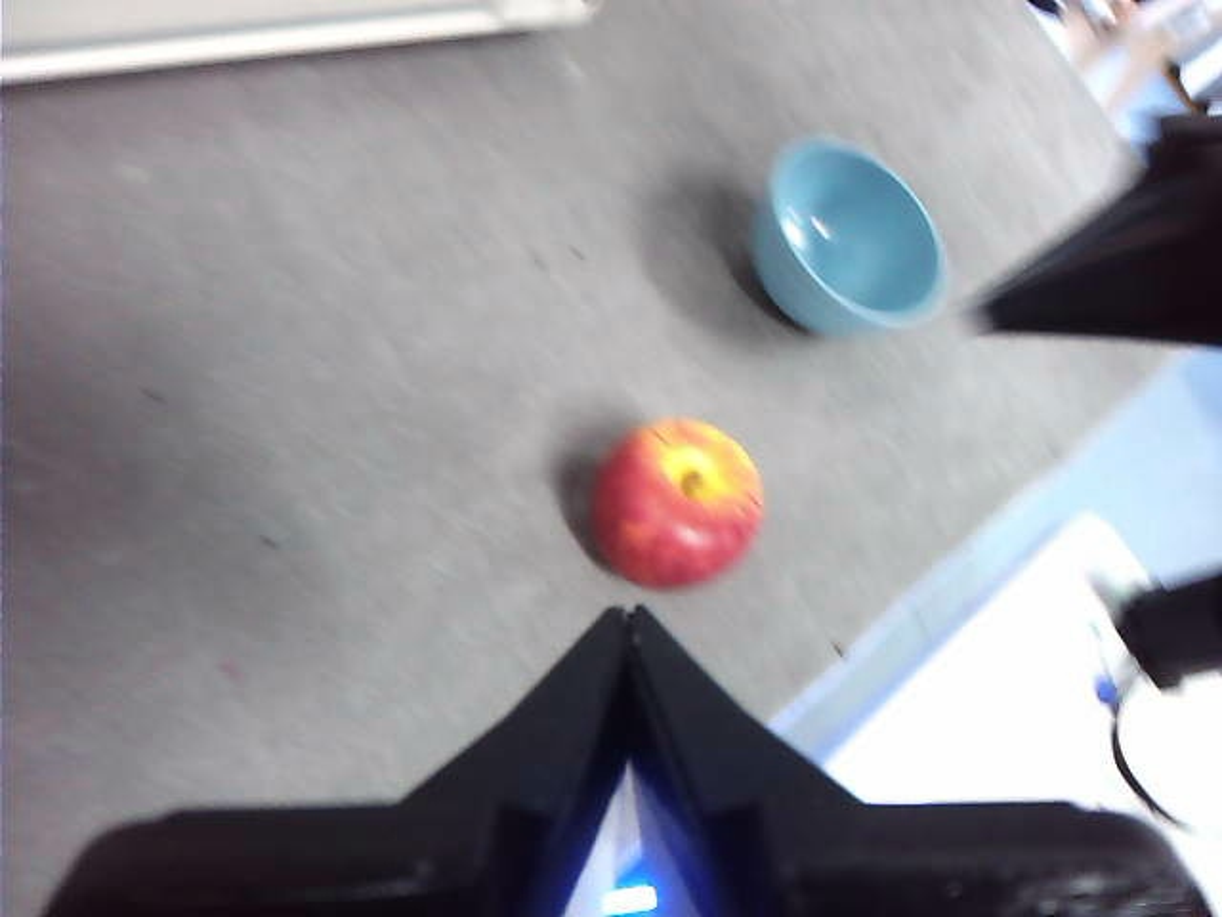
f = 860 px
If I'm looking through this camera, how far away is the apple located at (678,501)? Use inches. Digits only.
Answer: 15.1
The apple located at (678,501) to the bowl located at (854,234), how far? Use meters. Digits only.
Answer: 0.258
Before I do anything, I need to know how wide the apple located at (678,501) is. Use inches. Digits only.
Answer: 3.3
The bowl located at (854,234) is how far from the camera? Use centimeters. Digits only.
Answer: 54.5
